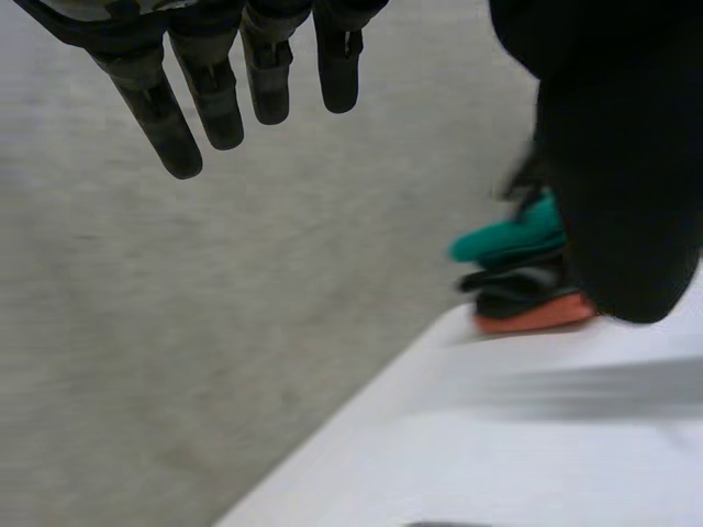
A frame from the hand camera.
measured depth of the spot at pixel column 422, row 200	104 cm.
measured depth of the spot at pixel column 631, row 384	39 cm.
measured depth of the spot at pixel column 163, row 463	57 cm.
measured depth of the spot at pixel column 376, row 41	110 cm.
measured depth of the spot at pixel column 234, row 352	67 cm.
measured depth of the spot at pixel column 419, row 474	43 cm.
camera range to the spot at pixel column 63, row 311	55 cm.
